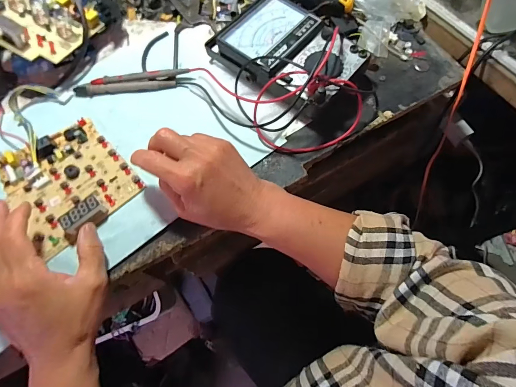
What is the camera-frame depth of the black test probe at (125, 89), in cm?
44.2
